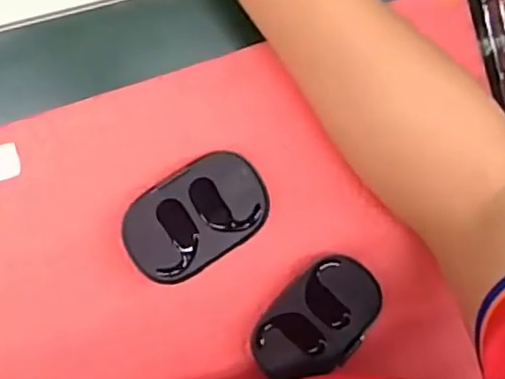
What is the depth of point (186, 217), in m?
0.37
